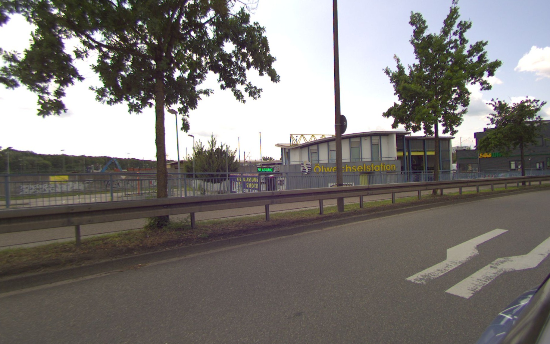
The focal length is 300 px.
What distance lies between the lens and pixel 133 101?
551cm

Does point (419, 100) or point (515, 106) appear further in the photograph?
point (515, 106)

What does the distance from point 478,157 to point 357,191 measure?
5095cm

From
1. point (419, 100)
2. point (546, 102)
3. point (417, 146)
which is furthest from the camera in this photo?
point (417, 146)

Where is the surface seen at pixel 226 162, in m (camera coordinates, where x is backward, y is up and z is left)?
(-30.80, 0.89, 5.08)

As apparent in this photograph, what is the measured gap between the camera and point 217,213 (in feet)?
29.4

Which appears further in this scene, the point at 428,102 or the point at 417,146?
the point at 417,146

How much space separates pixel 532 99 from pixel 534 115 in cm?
209

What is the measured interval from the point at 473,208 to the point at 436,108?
4.61m

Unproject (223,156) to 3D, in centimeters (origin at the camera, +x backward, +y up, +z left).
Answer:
(-3226, 161, 559)

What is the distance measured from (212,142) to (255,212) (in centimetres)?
2380

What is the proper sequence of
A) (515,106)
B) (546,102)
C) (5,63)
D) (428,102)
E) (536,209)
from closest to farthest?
1. (5,63)
2. (536,209)
3. (428,102)
4. (546,102)
5. (515,106)

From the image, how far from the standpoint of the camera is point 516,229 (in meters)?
7.26

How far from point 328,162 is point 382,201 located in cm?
2018

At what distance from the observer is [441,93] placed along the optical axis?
13771 millimetres

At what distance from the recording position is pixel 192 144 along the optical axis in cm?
3769

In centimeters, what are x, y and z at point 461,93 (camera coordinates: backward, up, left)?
(-1304, 326, -807)

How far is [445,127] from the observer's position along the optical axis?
46.7 feet

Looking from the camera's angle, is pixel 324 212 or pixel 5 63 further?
pixel 324 212

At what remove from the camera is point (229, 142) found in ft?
105

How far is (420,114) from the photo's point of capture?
48.7ft

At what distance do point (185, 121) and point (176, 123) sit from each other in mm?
12600

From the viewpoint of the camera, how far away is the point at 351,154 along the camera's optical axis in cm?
3236
